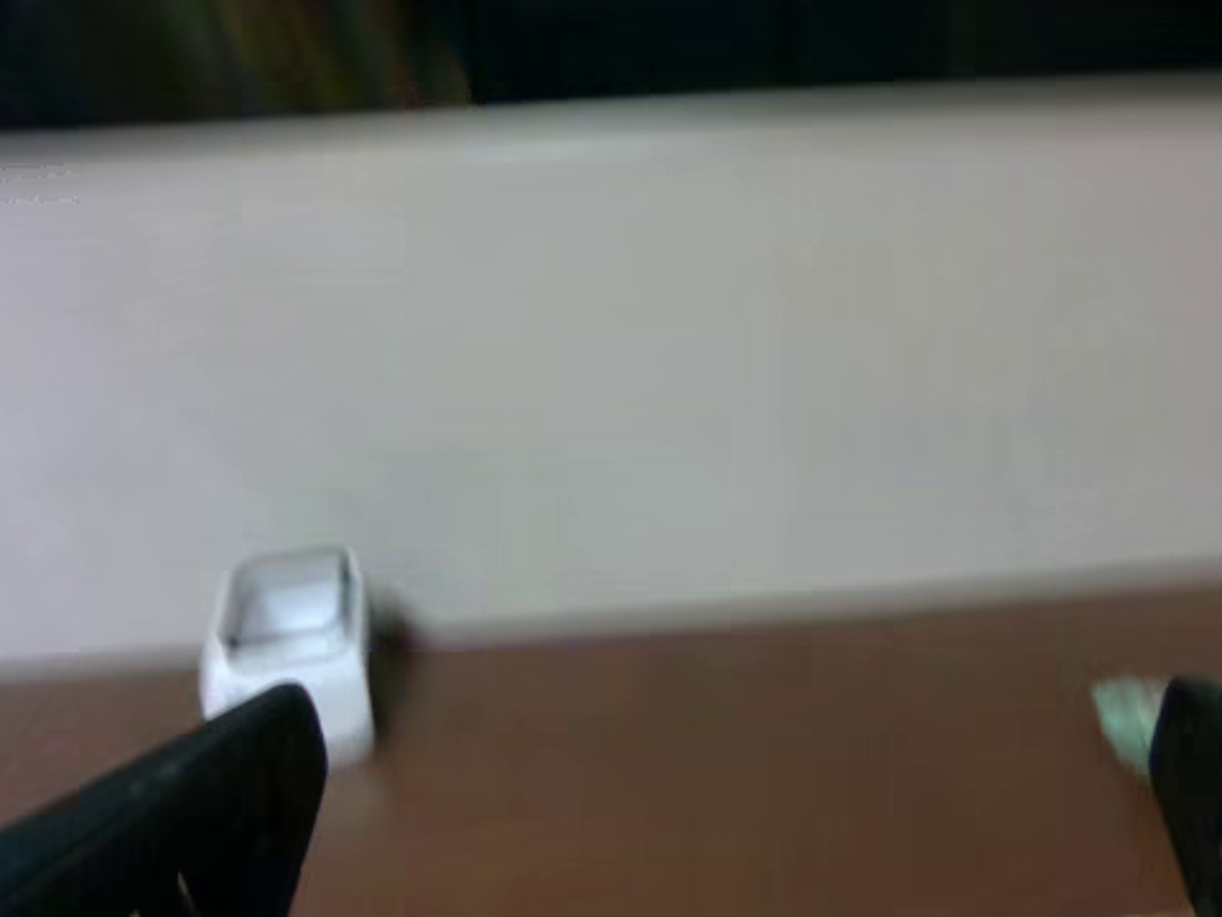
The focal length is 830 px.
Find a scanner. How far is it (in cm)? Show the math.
Position in the image: (291, 648)
Edge pixels: (202, 663), (367, 653)
Apparent span = sqrt((367 - 202)^2 + (663 - 653)^2) = 165 px
Physical span: about 9.3 cm
Depth = focal length * physical span / apparent span = 830 * 9.3 / 165 = 46.8 cm
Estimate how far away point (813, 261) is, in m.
0.587
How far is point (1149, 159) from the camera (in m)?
0.585
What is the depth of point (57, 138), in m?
0.568
